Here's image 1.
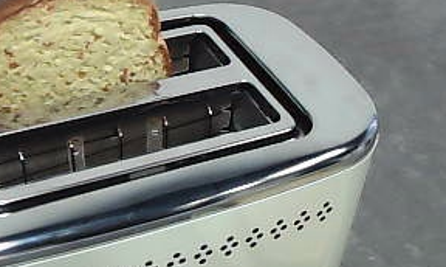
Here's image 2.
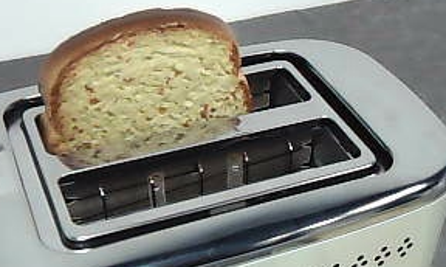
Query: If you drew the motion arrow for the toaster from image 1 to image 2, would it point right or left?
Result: right
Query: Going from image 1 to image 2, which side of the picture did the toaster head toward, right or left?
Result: right
